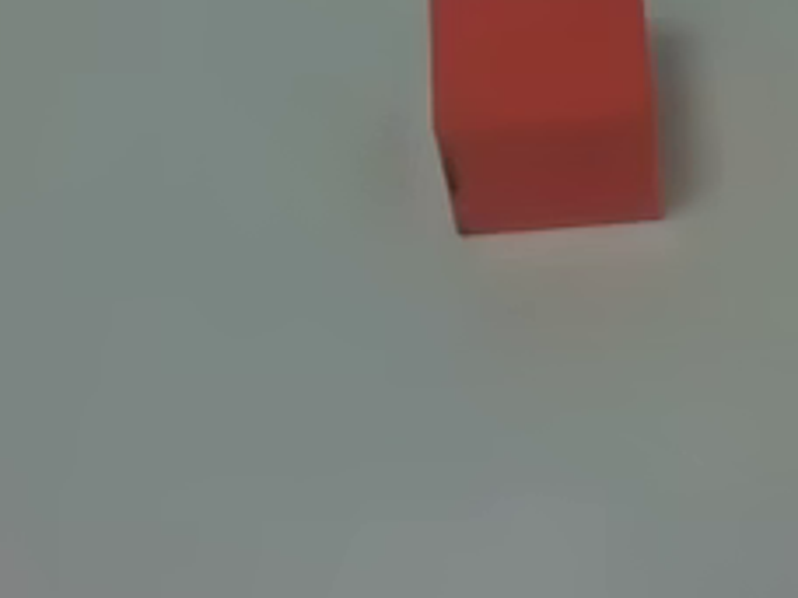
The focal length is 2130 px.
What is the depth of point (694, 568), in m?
0.351
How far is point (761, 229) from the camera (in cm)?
38.8
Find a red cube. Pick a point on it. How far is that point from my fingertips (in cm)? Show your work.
Where the fingertips would meet: pixel (436, 550), depth ≈ 12.0 cm
Red cube: pixel (544, 96), depth ≈ 36.6 cm
Ahead = object depth − fingertip depth = 36.6 − 12.0 = 24.6 cm
Right of the fingertips ≈ 2.4 cm
Down from the fingertips ≈ -1.7 cm
Total distance = √(ahead² + right² + down²) = √(24.6² + 2.4² + (-1.7)²) = 24.8 cm
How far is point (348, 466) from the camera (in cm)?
36.9
